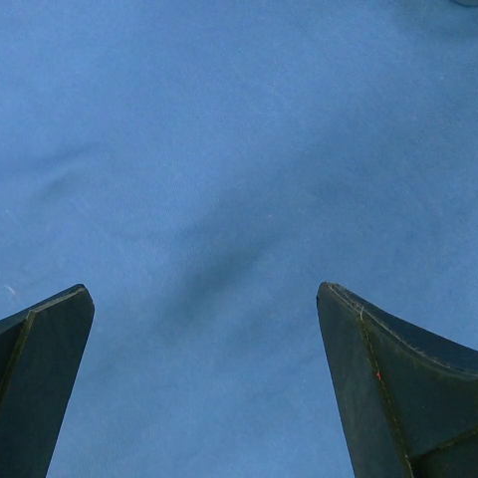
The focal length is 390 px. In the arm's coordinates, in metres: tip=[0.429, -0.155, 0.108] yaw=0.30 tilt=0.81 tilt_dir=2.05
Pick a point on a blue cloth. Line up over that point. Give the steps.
Blue cloth: at (195, 159)
Spot straight below the gripper: (235, 265)
Offset right in the image ≈ -0.024 m
Offset up in the image ≈ 0.062 m
Image right, in the arm's axes = (cos(yaw), sin(yaw)) = (cos(0.30), sin(0.30)) = (0.955, 0.296)
Image up, in the arm's axes = (-sin(yaw), cos(yaw)) = (-0.296, 0.955)
Move = offset right × image right + offset up × image up = -0.024 × (0.955, 0.296) + 0.062 × (-0.296, 0.955) = (-0.041, 0.052) m
Target = tip + move = (0.429, -0.155) + (-0.041, 0.052) = (0.388, -0.103) m
Length of the move = √((-0.041)² + 0.052²) = 0.066 m
Lined up before moving (within 0.02 m)? 0.066 ≥ 0.02, so no
